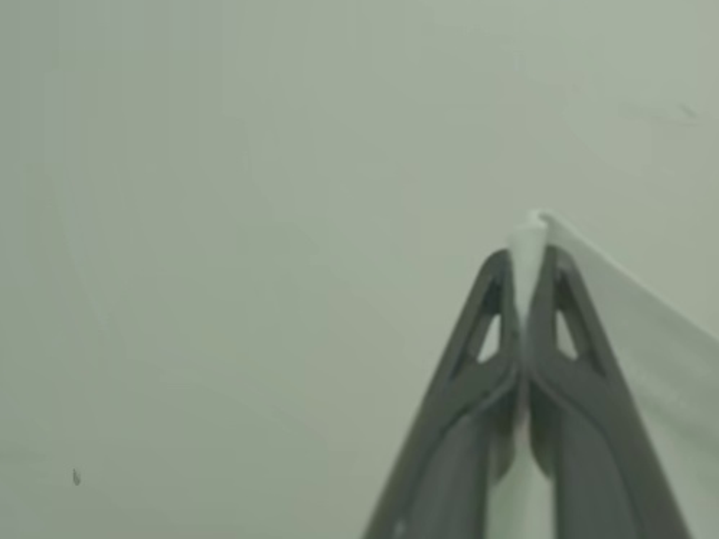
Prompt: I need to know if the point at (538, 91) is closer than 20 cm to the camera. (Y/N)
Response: N

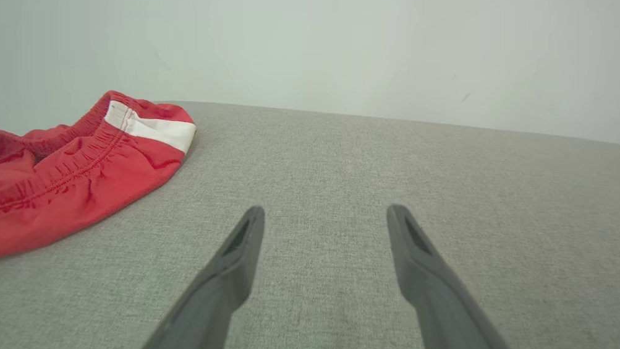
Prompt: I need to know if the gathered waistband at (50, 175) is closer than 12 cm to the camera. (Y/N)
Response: N

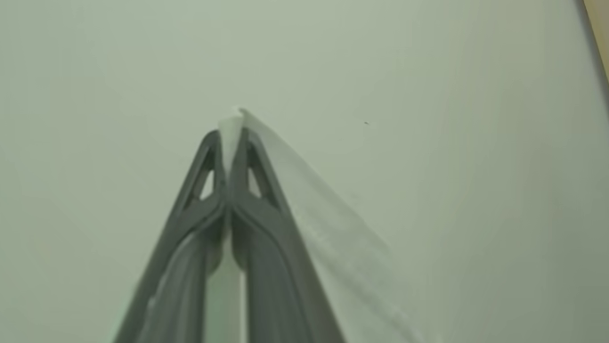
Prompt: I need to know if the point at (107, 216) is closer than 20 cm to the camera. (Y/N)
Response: N

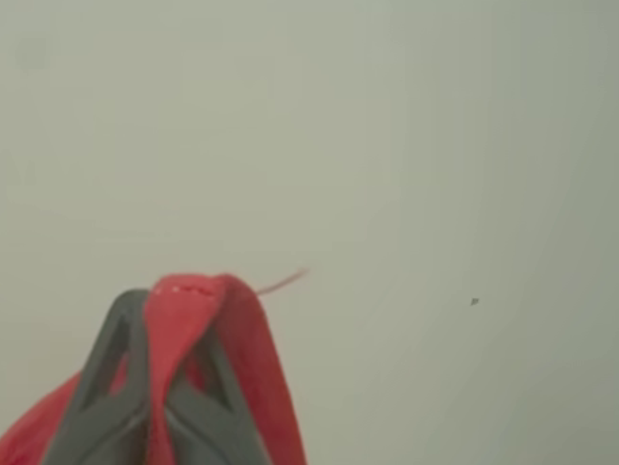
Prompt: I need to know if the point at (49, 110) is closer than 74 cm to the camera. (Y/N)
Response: Y

